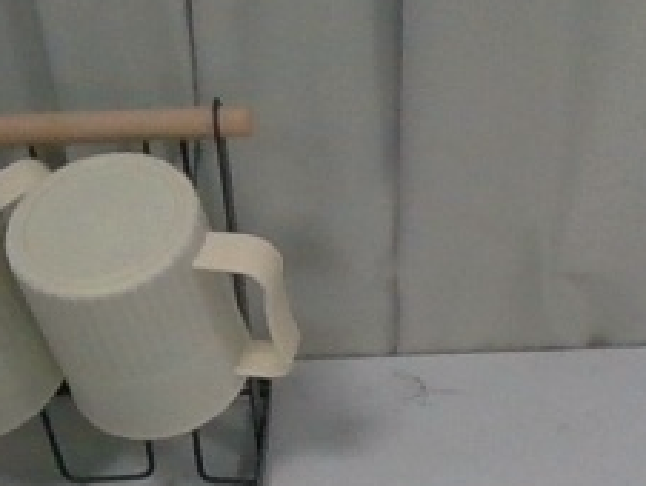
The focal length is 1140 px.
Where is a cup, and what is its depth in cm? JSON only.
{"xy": [121, 267], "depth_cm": 41.9}
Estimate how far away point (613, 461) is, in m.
0.563
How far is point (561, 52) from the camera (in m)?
0.533
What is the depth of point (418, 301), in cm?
62.5
